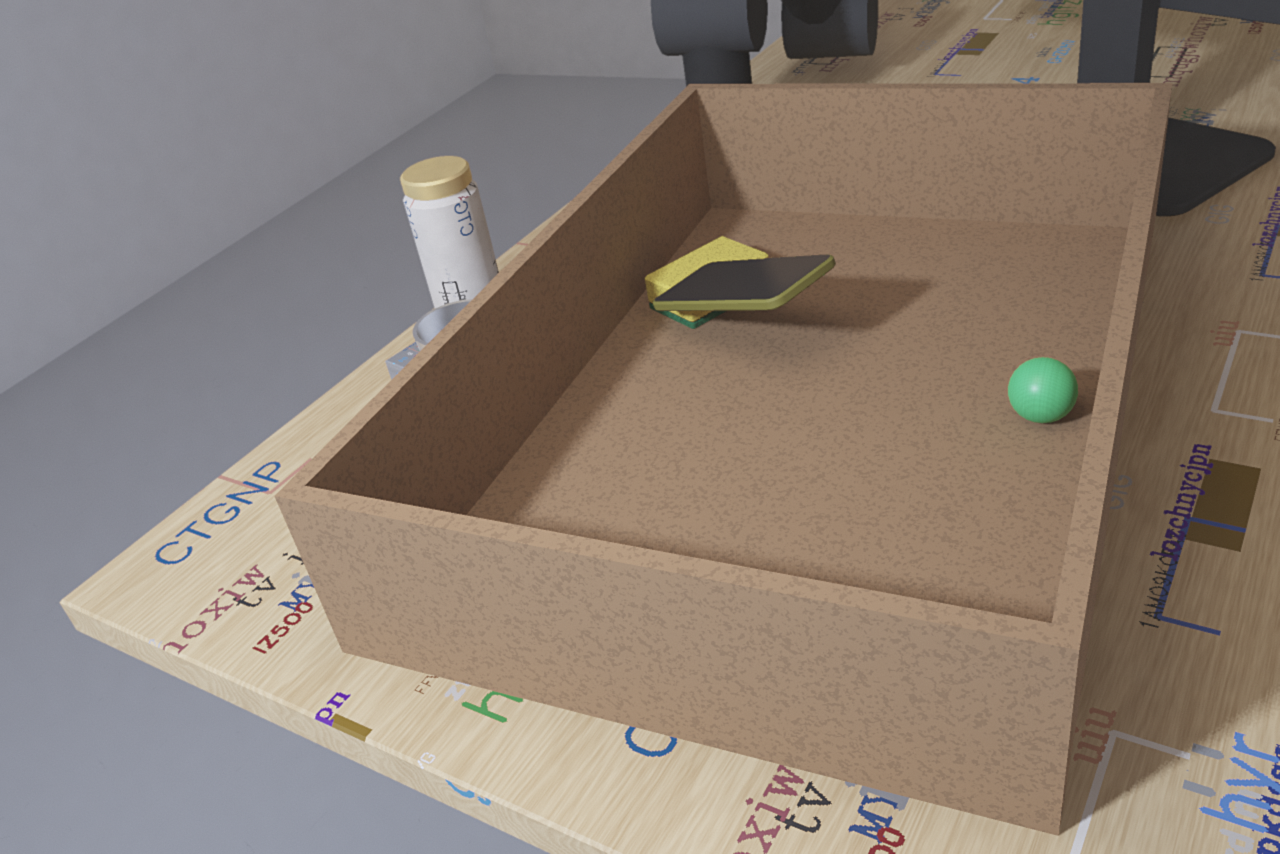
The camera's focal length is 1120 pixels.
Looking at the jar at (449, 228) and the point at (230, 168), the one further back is the point at (230, 168).
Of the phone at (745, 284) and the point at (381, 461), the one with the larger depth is the phone at (745, 284).
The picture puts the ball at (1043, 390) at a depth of seventy-one centimetres.
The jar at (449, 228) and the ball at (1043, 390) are forty-six centimetres apart.
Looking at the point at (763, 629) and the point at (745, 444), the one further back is the point at (745, 444).
